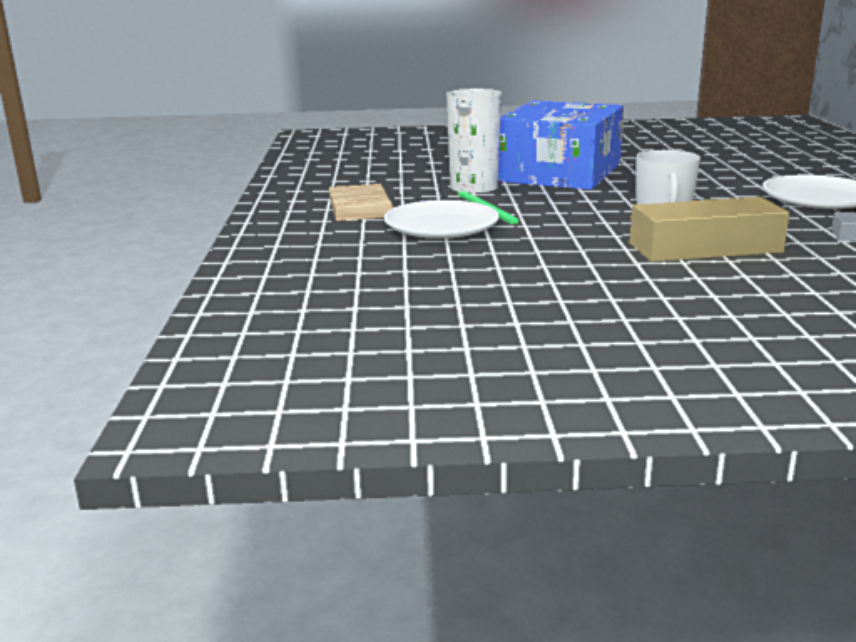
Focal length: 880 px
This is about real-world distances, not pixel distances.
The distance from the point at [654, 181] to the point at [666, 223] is 158 mm.
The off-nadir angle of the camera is 67 deg.
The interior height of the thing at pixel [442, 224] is 13 mm.
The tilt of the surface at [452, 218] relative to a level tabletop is 2 deg.
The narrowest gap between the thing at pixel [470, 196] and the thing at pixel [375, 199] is 115 mm.
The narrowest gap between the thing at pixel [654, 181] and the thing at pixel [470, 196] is 167 mm.
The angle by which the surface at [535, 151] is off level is 90 deg.
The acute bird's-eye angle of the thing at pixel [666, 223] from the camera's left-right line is 9 deg.
